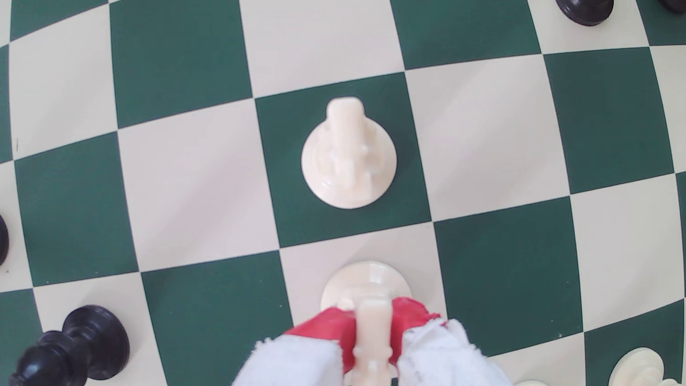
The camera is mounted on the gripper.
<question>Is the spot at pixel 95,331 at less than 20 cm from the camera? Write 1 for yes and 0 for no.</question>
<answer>1</answer>
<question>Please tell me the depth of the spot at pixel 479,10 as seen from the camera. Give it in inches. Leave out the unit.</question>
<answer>5.2</answer>
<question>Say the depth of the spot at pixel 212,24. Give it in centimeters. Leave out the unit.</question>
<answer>13.2</answer>
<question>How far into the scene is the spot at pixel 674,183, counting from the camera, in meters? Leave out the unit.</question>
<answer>0.131</answer>
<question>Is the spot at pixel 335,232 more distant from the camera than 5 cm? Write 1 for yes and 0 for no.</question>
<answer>1</answer>
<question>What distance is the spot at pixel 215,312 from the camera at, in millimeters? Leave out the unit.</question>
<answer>132</answer>
